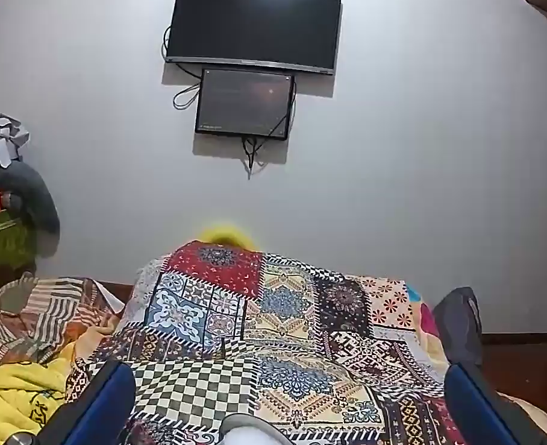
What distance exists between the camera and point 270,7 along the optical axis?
1.433m

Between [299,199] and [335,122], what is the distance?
38.4cm

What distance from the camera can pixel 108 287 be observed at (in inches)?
42.68

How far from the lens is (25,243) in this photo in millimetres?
1515

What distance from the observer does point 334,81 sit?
1.560m

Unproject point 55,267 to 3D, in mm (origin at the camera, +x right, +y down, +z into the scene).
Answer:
(-1149, 209, 1697)

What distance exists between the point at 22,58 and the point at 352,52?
167.6 cm

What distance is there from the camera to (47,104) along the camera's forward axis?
1.540 meters

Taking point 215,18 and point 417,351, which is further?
point 215,18

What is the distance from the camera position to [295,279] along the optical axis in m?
0.974

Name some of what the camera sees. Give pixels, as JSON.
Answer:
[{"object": "patchwork bedspread", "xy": [289, 353]}]

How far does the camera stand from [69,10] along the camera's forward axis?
1.457 meters

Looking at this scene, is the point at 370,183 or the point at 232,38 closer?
the point at 232,38

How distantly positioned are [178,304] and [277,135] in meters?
0.963

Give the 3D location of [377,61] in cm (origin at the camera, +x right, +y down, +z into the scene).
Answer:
(46.4, -75.0, 154.2)

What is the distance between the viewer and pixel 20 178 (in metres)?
1.371

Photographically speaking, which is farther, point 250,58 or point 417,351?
point 250,58

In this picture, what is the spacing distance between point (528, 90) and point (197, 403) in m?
2.071
